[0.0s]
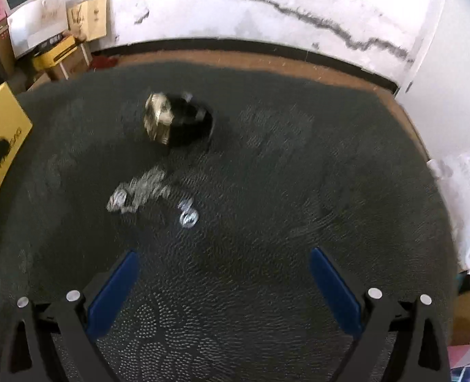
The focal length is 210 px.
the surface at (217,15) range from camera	1.003 m
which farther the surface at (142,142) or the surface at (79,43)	The surface at (79,43)
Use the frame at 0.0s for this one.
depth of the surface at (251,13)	0.977 m
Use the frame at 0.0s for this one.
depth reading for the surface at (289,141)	0.220 m
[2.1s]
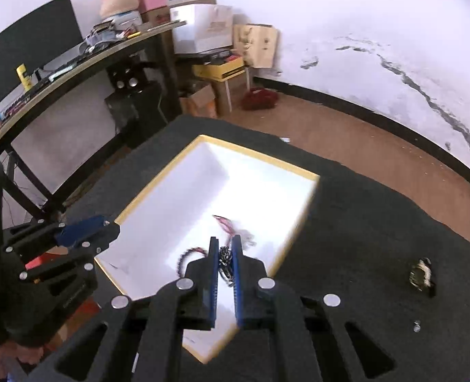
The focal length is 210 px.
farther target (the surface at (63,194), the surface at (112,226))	The surface at (63,194)
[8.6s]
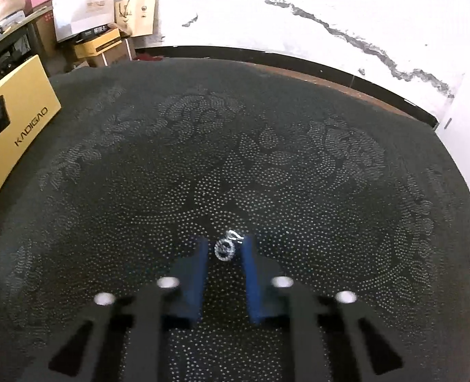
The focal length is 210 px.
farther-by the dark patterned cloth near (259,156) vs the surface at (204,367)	0.085 m
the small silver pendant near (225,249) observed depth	0.126 m
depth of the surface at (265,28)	1.040 m
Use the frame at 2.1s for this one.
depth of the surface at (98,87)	0.992 m
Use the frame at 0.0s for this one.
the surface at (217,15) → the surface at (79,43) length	0.961 m
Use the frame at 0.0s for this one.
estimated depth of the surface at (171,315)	0.131 m
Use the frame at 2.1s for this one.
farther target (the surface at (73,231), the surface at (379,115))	The surface at (379,115)
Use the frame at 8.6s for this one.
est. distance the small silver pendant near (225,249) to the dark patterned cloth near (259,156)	0.082 m
